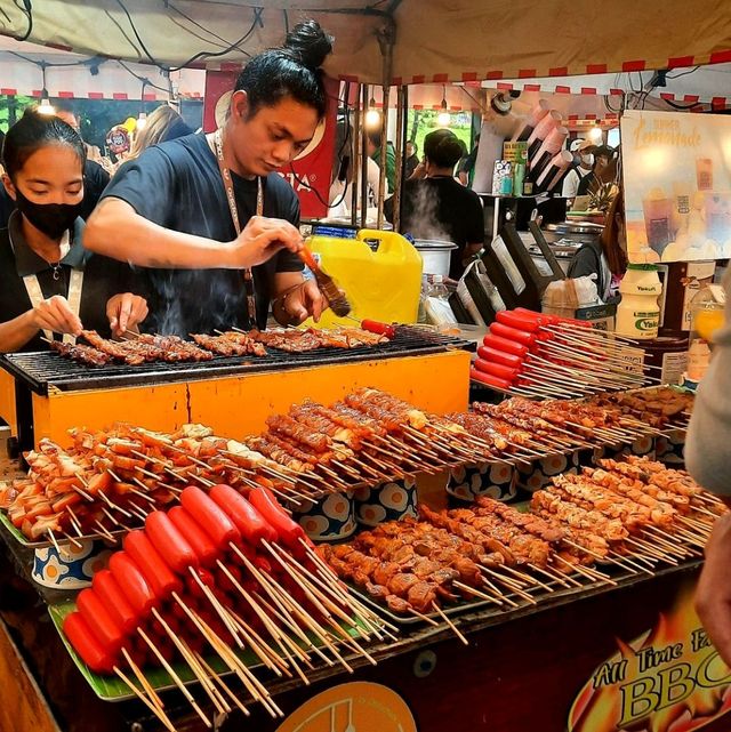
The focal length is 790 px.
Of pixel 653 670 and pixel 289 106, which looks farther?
pixel 289 106

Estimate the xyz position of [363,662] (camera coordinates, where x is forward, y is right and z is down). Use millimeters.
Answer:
(2082, -4, 778)

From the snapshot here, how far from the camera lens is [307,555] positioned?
2229mm

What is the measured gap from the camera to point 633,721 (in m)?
2.90

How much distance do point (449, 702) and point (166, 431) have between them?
148 cm

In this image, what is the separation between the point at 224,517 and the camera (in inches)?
82.8

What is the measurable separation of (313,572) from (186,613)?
396 millimetres

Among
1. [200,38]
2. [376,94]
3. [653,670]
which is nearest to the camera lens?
[653,670]

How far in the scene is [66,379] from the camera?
2.94 metres

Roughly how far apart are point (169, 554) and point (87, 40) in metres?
4.34

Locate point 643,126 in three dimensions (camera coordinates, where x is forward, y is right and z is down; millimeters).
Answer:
(4938, 1728, -1491)

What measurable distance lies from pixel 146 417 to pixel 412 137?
32.2 ft

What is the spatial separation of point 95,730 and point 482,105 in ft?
33.9

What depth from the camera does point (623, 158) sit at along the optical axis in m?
4.88

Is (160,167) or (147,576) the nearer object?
(147,576)

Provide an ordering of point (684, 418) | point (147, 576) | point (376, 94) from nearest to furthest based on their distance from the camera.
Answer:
point (147, 576) < point (684, 418) < point (376, 94)

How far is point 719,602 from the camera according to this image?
1.47 metres

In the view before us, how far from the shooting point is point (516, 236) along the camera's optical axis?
5320 mm

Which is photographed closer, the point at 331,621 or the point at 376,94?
the point at 331,621

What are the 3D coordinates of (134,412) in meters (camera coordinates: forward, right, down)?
(3.06, -0.89, 0.18)

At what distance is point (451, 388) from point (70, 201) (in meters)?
2.49

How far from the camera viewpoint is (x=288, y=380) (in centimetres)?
343

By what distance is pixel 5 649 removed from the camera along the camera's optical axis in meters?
2.75
